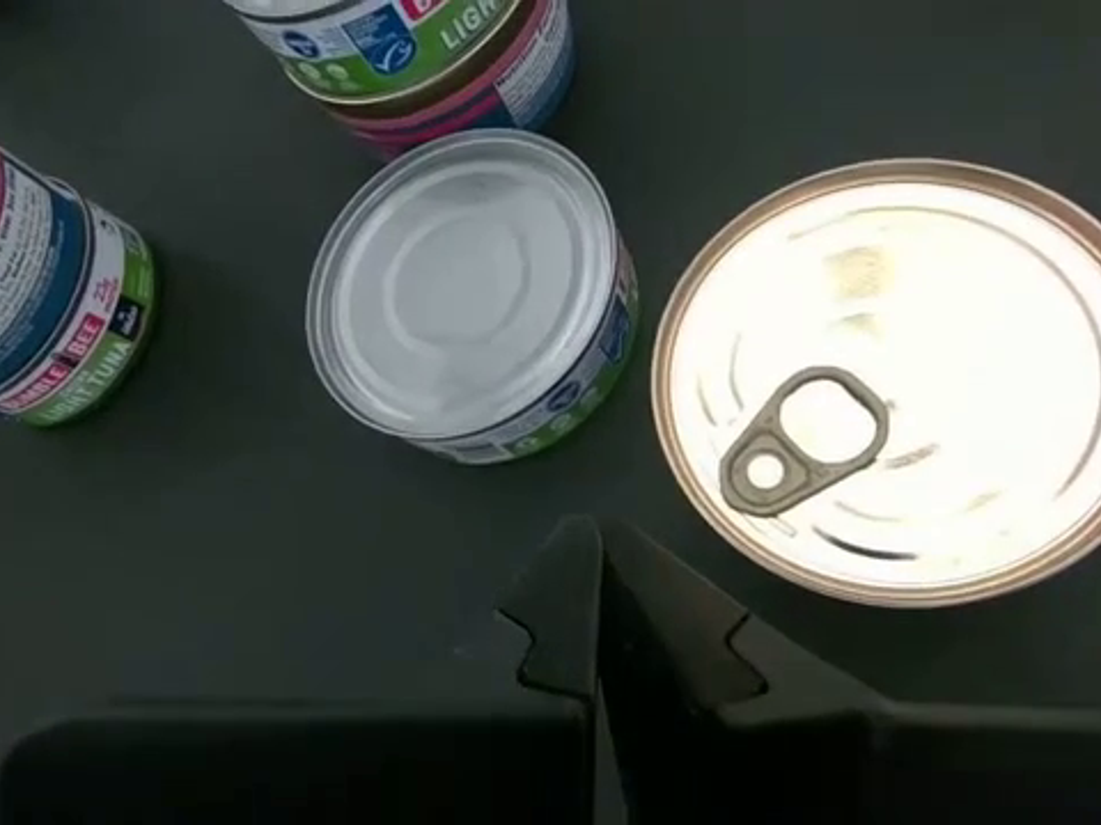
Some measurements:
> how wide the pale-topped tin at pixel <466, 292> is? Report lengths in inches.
3.4 inches
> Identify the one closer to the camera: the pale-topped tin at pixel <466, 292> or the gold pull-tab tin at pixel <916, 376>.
The gold pull-tab tin
